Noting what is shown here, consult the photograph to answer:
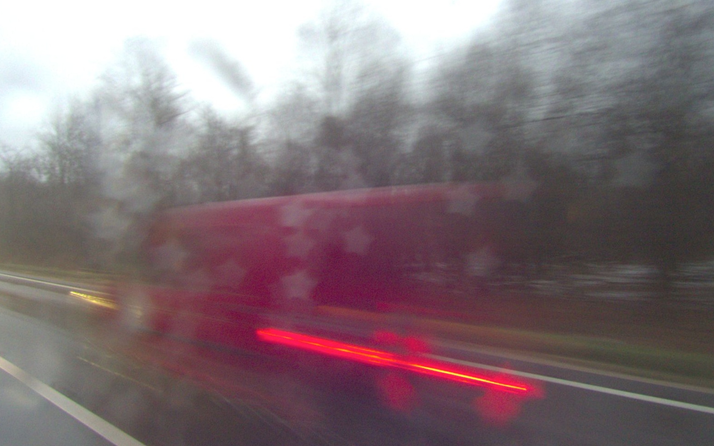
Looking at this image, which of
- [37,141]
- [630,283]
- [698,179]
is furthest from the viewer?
[37,141]

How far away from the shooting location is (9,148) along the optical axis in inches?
1701

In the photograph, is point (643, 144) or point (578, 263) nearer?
point (578, 263)

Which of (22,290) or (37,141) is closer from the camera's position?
(22,290)

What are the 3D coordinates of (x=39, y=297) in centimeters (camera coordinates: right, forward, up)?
(-786, 1077, -180)

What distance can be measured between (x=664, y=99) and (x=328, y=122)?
985 cm

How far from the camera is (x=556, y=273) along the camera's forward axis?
6.76 feet

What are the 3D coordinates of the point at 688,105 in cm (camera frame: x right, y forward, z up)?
(785, 1150, 272)

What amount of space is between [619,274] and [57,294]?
12954 mm

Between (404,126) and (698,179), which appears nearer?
(404,126)

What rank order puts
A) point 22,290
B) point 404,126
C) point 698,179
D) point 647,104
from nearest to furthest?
point 404,126, point 647,104, point 698,179, point 22,290

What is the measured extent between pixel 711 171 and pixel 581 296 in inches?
456

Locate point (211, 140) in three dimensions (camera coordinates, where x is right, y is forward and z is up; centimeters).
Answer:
(-1120, 3451, 616)

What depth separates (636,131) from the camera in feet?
40.2

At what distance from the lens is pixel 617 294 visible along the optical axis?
6.28 ft

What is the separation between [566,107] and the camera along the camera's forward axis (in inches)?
83.2

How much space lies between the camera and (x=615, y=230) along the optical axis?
1967mm

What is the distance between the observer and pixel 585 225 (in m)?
2.05

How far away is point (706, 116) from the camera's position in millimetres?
11501

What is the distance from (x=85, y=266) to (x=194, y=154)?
32.2ft

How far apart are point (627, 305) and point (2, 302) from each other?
12.4 meters

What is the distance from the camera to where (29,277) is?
16955mm

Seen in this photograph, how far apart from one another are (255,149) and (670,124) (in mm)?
23702
